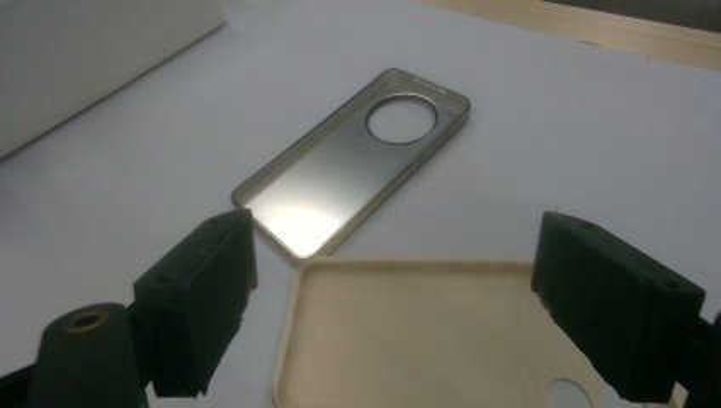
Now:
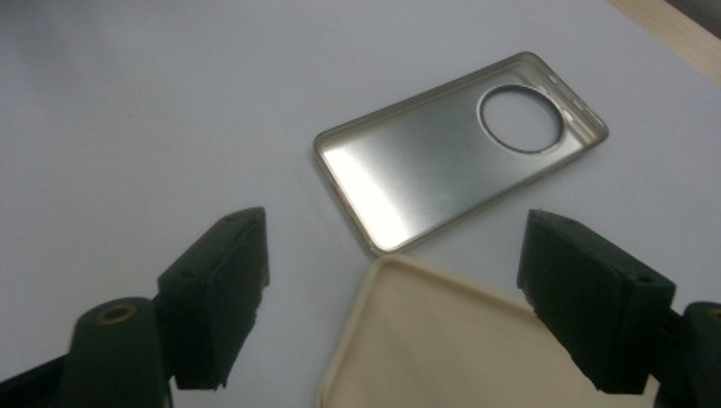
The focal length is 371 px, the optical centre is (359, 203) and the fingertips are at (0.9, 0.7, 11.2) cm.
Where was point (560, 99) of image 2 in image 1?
[428, 92]
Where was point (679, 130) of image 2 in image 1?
[532, 78]
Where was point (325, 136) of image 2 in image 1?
[241, 191]
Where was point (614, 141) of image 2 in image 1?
[481, 106]
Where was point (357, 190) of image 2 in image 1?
[274, 221]
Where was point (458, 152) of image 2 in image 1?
[355, 163]
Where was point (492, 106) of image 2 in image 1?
[375, 118]
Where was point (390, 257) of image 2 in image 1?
[310, 262]
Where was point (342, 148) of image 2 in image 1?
[258, 196]
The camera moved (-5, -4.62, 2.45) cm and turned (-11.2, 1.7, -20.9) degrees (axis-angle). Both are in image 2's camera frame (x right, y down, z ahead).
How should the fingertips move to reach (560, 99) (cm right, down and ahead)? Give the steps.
Same point in image 1: (428, 92)
Lens distortion: small
Corrected for the turn = (428, 92) rotated by (11.2, -1.7, 20.9) degrees = (473, 43)
Parallax in x = 473 - 560 = -87 px
Pixels from centre = 473 - 359 = 114 px
Depth = (focal length * move right - pixels from centre * move ahead) / parallax = (371 * (-5) - 114 * 2.45) / (-87) = (-1855 - 279.3) / (-87) = -2134.3 / (-87) = 24.5 cm
Right of the camera = (x - centre x) * depth / focal length = (560 - 359) * 24.5 / 371 = 13.3 cm
Down from the camera = (y - centre y) * depth / focal length = (99 - 203) * 24.5 / 371 = -6.9 cm
Offset = (right, down, depth) - fingertips = (13.3, -6.9, 24.5) - (0.9, 0.7, 11.2) = (12.4, -7.6, 13.3) cm
Between the fingers? no
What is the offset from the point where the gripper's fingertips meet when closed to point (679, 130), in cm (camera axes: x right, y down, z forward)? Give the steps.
Same point in image 1: (532, 78)
Lens distortion: small
Corrected for the turn = (532, 78) rotated by (11.2, -1.7, 20.9) degrees = (579, 70)
Parallax in x = 579 - 679 = -100 px
Pixels from centre = 579 - 359 = 220 px
Depth = (focal length * move right - pixels from centre * move ahead) / parallax = (371 * (-5) - 220 * 2.45) / (-100) = (-1855 - 539) / (-100) = -2394 / (-100) = 23.9 cm
Right of the camera: about 20.8 cm
Down from the camera: about -4.8 cm
Offset = (right, down, depth) - fingertips = (20.8, -4.8, 23.9) - (0.9, 0.7, 11.2) = (19.9, -5.5, 12.7) cm
Between the fingers? no
